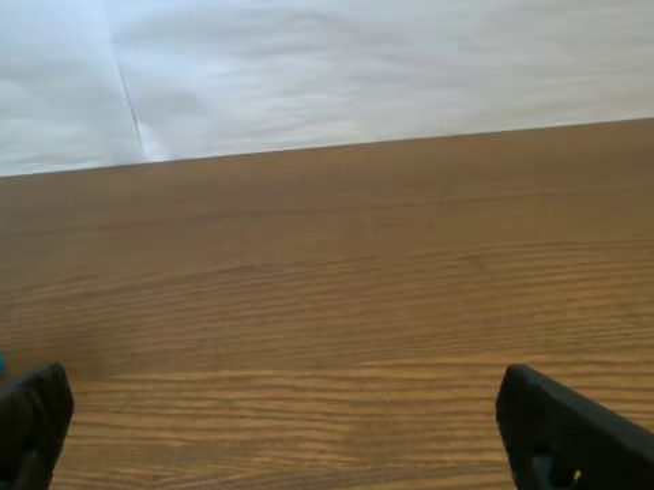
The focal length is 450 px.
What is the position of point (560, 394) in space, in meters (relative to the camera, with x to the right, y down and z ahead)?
(0.042, 0.027, 0.085)

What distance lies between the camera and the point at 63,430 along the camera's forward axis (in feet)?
0.304

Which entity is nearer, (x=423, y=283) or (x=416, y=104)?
(x=423, y=283)

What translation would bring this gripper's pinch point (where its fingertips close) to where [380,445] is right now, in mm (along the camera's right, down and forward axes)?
(40, 83, 159)

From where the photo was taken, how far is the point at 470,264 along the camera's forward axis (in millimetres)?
393

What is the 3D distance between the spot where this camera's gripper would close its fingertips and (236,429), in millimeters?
193

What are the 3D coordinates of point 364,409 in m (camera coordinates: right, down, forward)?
(0.022, 0.101, 0.278)

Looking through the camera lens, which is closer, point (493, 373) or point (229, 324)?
point (493, 373)

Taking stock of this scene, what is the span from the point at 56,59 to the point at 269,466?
1.814ft

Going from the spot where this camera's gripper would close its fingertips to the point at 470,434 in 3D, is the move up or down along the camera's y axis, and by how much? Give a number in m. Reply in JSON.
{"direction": "down", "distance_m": 0.077}

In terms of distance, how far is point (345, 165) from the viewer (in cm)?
56.7

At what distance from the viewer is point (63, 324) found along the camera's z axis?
35.1 centimetres

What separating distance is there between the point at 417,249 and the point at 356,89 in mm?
270

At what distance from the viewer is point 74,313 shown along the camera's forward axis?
0.361 meters

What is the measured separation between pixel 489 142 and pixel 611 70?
171 mm

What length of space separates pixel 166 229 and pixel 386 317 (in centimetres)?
25.7

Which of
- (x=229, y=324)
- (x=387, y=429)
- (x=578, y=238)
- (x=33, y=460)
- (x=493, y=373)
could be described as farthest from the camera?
(x=578, y=238)

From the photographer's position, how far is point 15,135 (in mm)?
582

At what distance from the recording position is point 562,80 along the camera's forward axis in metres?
0.601

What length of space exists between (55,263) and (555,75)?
24.88 inches

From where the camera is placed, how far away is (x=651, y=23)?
1.881ft

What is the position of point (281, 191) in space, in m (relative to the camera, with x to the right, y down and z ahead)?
(-0.055, -0.063, 0.521)

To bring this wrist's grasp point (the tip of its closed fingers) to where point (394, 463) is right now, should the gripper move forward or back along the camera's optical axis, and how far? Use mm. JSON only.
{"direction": "forward", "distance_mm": 150}

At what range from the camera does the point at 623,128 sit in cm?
61.1

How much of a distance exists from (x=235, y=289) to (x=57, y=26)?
0.414 metres

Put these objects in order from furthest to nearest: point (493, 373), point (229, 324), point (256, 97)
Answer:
point (256, 97), point (229, 324), point (493, 373)

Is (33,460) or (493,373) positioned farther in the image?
(493,373)
